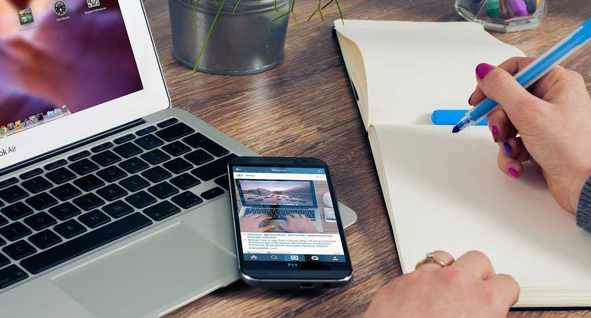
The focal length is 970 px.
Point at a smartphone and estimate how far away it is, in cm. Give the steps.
Pixel: (287, 224)
Edges: (255, 156), (317, 288)
Span in the image = sqrt((317 - 255)^2 + (288 - 156)^2) = 146 px
Actual span: about 9.5 cm
Depth = focal length * actual span / span in the image = 970 * 9.5 / 146 = 63.1 cm
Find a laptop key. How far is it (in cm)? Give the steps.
Pixel: (85, 243)
Edges: (25, 268), (148, 218)
Span in the image = sqrt((148 - 25)^2 + (268 - 218)^2) = 133 px
Actual span: about 8.5 cm
Depth = focal length * actual span / span in the image = 970 * 8.5 / 133 = 62.0 cm
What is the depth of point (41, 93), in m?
0.690
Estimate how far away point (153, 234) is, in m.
0.638
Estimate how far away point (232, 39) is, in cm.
83.1
